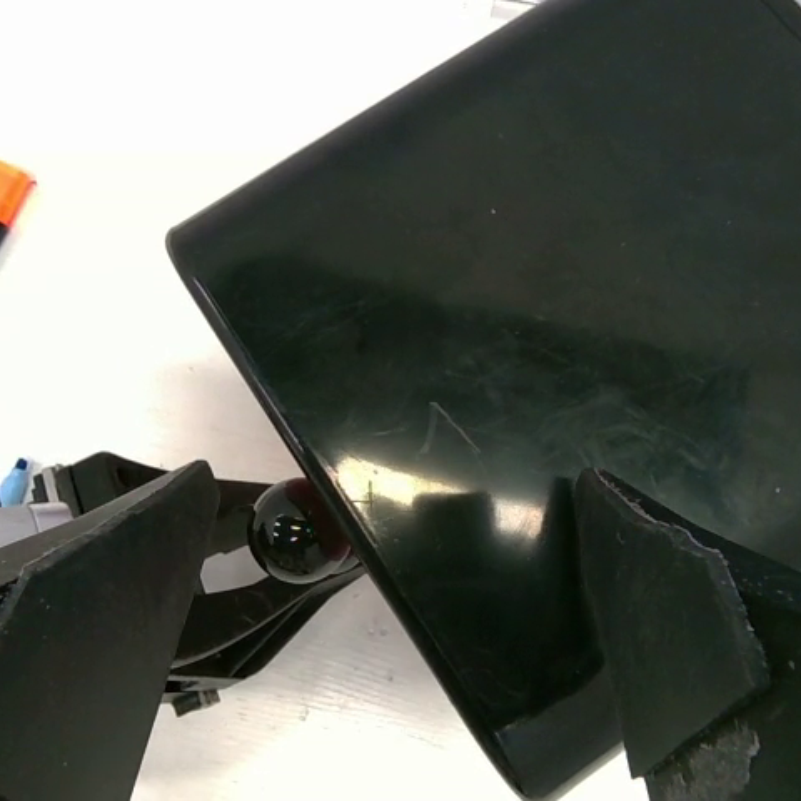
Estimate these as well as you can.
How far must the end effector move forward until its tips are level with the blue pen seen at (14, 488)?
About 10 centimetres
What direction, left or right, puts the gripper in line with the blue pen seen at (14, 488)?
Left
